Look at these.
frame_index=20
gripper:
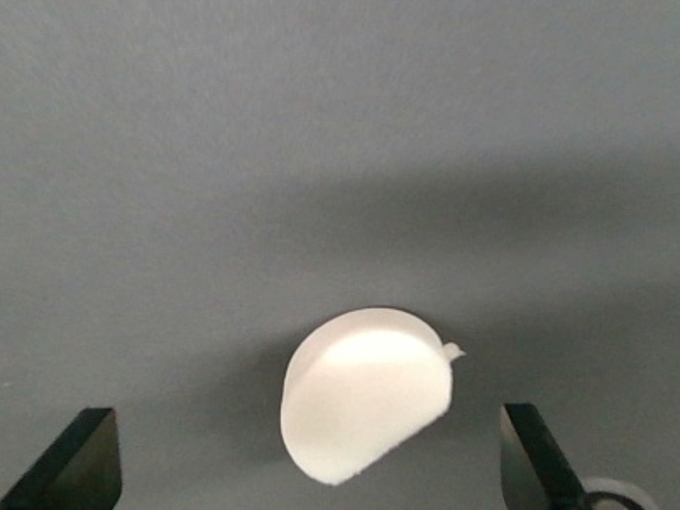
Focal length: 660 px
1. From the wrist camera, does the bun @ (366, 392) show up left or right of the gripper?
right
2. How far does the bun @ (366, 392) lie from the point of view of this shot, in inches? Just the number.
9.2
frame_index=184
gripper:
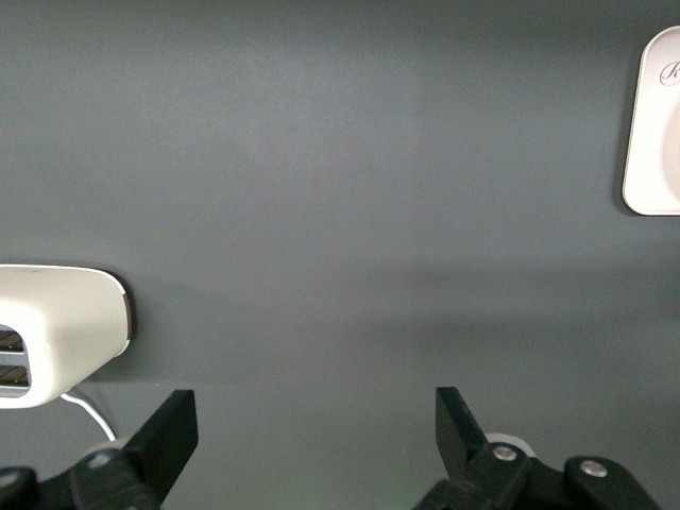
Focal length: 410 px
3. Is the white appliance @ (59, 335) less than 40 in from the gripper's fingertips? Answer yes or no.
Yes.
